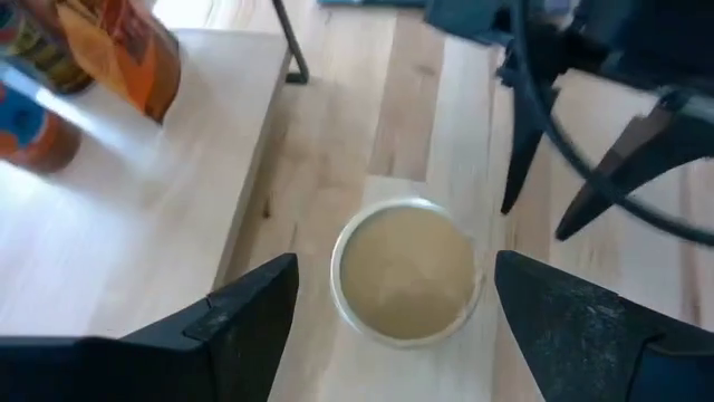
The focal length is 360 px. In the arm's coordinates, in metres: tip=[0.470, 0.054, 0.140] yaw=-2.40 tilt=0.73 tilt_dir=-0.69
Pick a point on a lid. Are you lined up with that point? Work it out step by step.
Lid: pixel (407, 280)
Spot straight below the gripper: (397, 285)
Offset right in the picture ≈ 0.003 m
Offset up in the picture ≈ 0.002 m
Picture right, in the arm's axes = (cos(yaw), sin(yaw)) = (cos(-2.40), sin(-2.40)) = (-0.737, -0.675)
Picture up, in the arm's axes = (-sin(yaw), cos(yaw)) = (0.675, -0.737)
Move = offset right × picture right + offset up × picture up = 0.003 × (-0.737, -0.675) + 0.002 × (0.675, -0.737) = (-0.001, -0.003) m
New position = tip + move = (0.470, 0.054) + (-0.001, -0.003) = (0.469, 0.051) m
Distance to move = √((-0.001)² + (-0.003)²) = 0.003 m
Lined up (within 0.02 m)? 0.003 < 0.02, so yes
